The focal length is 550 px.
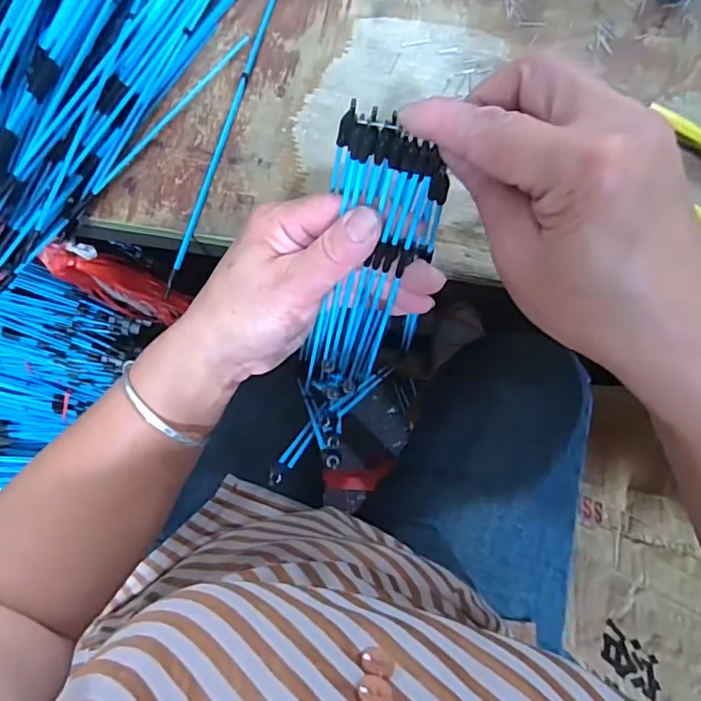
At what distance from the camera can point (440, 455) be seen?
0.463 m

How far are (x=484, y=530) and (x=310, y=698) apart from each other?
0.868ft

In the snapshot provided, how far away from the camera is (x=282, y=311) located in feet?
0.806

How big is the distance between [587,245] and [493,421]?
0.293 m

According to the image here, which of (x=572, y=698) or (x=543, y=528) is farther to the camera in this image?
(x=543, y=528)

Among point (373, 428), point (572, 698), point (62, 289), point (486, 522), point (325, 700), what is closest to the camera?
point (325, 700)

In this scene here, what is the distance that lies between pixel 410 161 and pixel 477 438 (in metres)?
0.283

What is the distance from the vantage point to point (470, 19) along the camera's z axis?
343mm

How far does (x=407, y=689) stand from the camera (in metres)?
0.202

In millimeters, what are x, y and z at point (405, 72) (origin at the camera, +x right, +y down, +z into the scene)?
(34, -175, 337)

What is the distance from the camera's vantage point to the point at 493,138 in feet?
0.568

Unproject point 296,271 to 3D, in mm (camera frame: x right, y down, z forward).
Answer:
(-25, -36, 243)

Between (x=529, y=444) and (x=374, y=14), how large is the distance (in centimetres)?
32.2

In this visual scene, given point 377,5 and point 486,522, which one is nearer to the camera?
point 377,5

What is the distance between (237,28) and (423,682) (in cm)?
36.6

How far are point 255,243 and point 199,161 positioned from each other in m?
0.115

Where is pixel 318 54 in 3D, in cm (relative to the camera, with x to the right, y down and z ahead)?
(-2.1, -18.9, 33.7)

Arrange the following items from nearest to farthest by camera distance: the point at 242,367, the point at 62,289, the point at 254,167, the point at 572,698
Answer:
the point at 572,698 → the point at 242,367 → the point at 254,167 → the point at 62,289

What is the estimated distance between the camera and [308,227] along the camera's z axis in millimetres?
249

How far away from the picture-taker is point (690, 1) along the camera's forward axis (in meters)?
0.348

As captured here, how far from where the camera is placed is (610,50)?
34.5 cm

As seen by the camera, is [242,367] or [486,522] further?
[486,522]

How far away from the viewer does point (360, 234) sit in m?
0.237
